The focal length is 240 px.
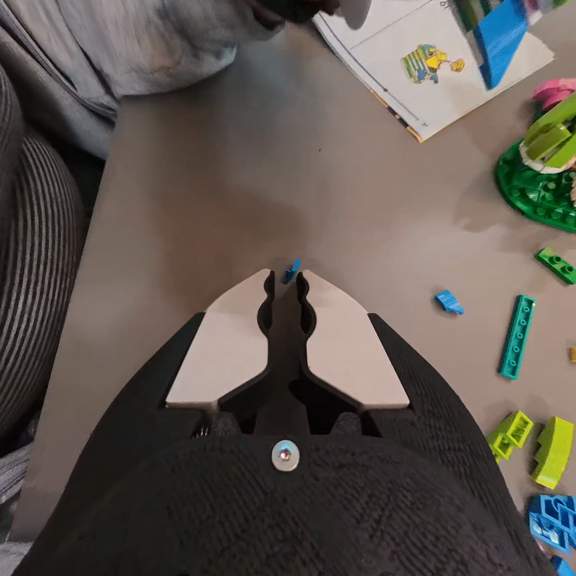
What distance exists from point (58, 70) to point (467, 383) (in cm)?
33.9

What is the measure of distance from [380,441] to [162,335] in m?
0.133

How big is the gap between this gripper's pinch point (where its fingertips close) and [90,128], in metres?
0.212

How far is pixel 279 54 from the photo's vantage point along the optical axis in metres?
0.193

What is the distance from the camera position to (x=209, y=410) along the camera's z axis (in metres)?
0.062

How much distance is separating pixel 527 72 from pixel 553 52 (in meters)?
0.029

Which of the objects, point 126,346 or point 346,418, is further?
point 126,346

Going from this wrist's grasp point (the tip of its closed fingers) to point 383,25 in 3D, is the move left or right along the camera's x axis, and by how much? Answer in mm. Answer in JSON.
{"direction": "right", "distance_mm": 77}

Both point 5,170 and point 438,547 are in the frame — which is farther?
point 5,170

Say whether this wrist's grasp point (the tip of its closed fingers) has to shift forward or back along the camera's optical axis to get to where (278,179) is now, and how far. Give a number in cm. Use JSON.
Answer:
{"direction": "forward", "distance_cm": 2.3}

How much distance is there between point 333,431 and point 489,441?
0.123 metres

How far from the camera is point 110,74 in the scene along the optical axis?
17.9cm

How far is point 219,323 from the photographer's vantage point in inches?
3.54

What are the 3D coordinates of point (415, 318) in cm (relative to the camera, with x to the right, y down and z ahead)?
(7.5, 1.8, 14.2)

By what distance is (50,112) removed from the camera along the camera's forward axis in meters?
0.186

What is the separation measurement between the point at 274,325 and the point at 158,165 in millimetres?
142

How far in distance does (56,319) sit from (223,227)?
0.448ft

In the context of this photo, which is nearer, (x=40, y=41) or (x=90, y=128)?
(x=40, y=41)

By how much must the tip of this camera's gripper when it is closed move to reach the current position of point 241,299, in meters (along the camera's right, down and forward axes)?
(-0.019, 0.013, -0.041)

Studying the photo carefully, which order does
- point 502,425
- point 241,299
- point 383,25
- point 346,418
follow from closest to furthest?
1. point 346,418
2. point 241,299
3. point 502,425
4. point 383,25

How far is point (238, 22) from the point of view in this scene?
158 mm

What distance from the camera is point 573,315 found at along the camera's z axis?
13.8 cm

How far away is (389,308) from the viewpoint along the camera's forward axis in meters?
0.144

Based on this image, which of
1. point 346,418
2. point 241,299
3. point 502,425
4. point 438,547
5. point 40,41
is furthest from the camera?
point 40,41

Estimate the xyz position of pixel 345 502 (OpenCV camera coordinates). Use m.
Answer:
(0.010, 0.039, 0.044)

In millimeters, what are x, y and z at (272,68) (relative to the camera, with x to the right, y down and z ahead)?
(-12, -172, 190)

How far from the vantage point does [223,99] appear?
0.185m
